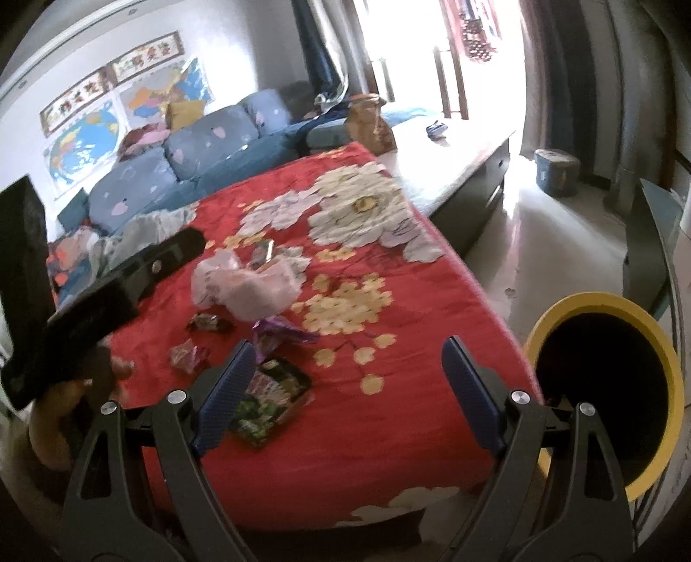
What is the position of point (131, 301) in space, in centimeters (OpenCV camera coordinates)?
(-8.5, 1.1, 8.0)

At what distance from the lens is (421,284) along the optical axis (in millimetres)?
249

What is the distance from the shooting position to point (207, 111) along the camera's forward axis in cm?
225.9

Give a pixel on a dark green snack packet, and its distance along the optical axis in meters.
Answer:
(270, 396), 0.185 meters

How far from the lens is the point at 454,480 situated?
0.127m

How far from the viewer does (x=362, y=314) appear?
24.2cm

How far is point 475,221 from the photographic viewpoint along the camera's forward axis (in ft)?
3.242

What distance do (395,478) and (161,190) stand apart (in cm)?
269.2

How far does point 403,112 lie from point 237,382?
206.7 centimetres

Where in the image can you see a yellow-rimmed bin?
[605,389]

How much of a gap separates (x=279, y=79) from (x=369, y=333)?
11.656 feet

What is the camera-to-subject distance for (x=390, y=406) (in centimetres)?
16.9

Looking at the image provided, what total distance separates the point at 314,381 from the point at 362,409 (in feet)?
0.155

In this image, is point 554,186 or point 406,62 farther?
point 406,62

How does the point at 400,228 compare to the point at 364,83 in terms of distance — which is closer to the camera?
the point at 400,228

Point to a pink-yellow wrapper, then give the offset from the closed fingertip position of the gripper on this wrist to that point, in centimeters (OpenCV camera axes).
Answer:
(188, 357), offset (-15.7, 4.5, 9.3)

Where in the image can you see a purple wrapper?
[277, 335]

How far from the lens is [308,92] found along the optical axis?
2615 millimetres

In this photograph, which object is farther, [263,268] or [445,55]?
[445,55]

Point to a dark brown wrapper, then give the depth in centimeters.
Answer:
(210, 322), 27.2 centimeters

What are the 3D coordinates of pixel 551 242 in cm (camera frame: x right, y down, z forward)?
(99.5, -15.8, 100.2)

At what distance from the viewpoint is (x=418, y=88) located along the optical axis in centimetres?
207.1
